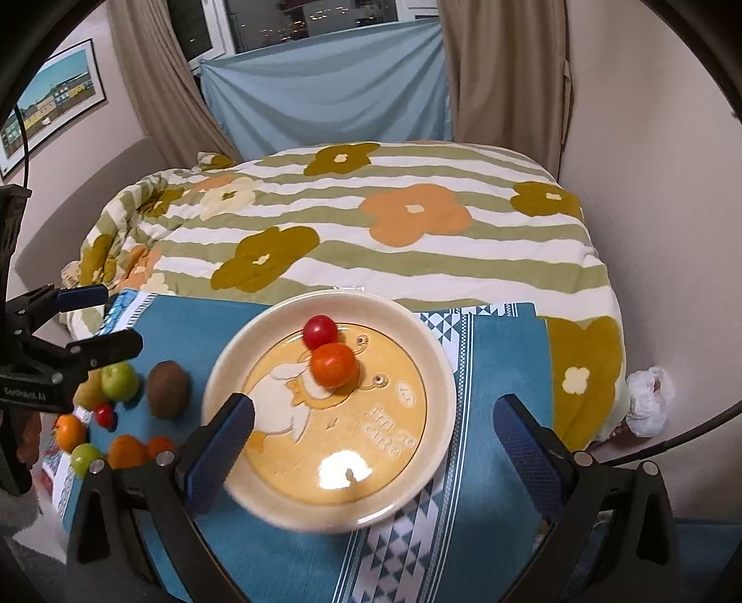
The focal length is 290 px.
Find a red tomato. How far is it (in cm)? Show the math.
Position in the image: (320, 330)
Edge pixels: (303, 337), (336, 324)
Size in the image = √((336 − 303)² + (337 − 324)²) = 35 px
True size ≈ 3.1 cm
Distance from the camera = focal length × true size ÷ size in the image = 290 × 3.1 ÷ 35 = 25.7 cm
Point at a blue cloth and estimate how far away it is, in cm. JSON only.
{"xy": [501, 352], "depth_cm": 22.9}
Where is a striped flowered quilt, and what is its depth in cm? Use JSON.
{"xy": [371, 232], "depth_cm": 66.2}
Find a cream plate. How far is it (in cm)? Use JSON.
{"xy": [431, 367], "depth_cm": 21.3}
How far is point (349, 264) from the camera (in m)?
0.614
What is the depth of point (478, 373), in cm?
22.3
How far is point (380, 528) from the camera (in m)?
0.163
